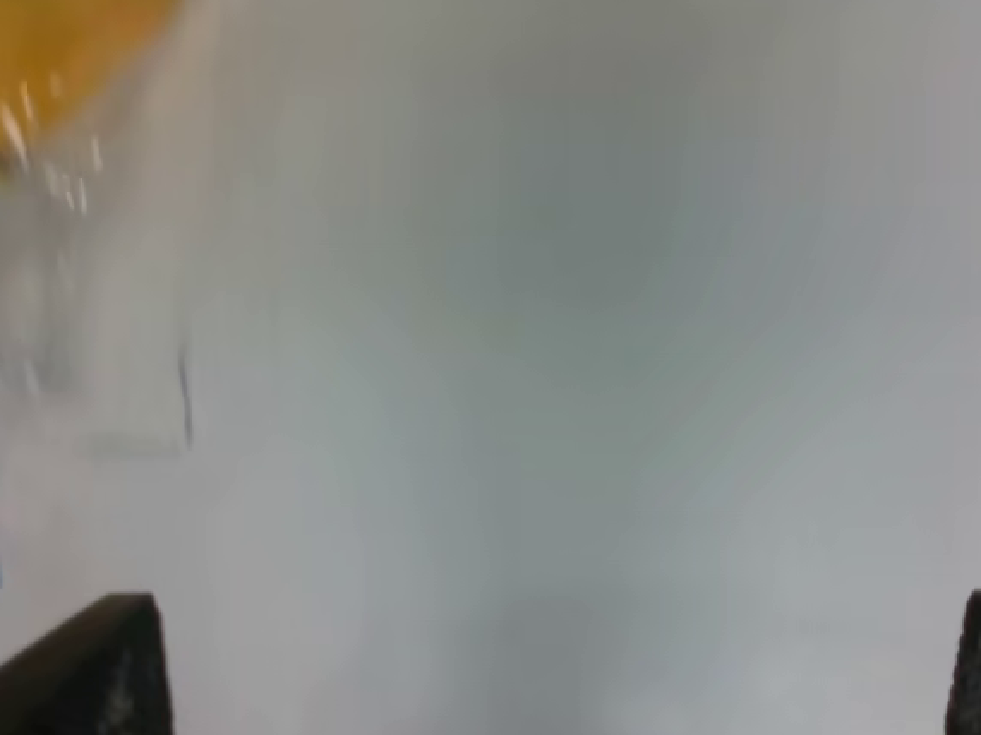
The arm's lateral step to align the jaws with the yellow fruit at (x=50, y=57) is 0.13 metres left.
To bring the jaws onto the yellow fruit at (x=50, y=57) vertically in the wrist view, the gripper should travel 0.05 metres up.
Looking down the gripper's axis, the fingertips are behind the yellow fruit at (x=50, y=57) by 0.23 metres.
